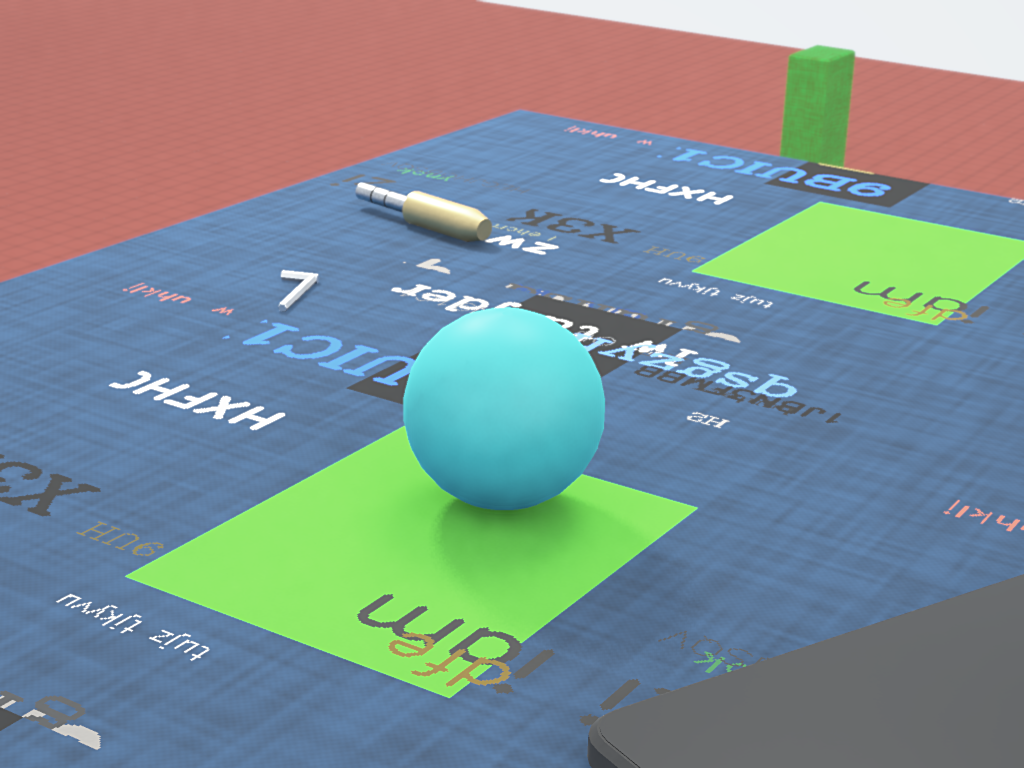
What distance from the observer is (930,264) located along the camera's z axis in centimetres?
65.6

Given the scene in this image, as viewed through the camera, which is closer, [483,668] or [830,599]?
[483,668]

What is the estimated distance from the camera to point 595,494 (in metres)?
0.47

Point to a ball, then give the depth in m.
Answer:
(504, 408), 0.427 m

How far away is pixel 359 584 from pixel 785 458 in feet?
0.44

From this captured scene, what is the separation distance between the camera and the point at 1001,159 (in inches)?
164.40

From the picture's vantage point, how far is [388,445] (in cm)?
49.0

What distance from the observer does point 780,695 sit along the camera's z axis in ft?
1.19

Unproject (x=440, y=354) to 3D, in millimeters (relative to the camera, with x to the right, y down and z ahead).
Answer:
(-17, -7, 437)

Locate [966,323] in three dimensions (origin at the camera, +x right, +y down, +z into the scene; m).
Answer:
(0.149, -0.020, 0.598)

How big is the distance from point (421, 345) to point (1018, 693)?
0.25 m

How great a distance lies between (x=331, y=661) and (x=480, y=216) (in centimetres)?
29.6

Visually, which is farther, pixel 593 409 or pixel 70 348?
pixel 70 348

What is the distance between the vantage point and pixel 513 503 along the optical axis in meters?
0.44

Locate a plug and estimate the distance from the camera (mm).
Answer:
[431,212], 665 mm

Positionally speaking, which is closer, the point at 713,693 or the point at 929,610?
the point at 713,693

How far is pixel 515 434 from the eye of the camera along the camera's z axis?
428mm

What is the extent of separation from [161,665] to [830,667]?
138 millimetres

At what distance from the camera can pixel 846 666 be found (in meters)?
0.37
